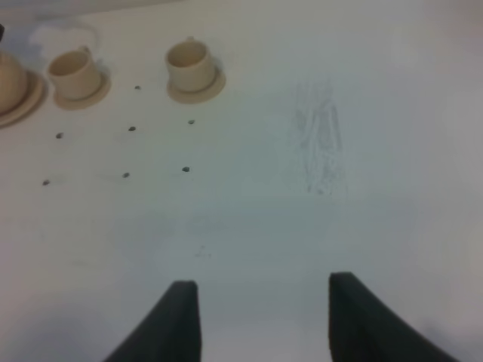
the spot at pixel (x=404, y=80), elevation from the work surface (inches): 0.0
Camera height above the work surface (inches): 13.8
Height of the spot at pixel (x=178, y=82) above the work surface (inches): 0.9
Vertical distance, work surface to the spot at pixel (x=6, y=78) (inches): 1.9
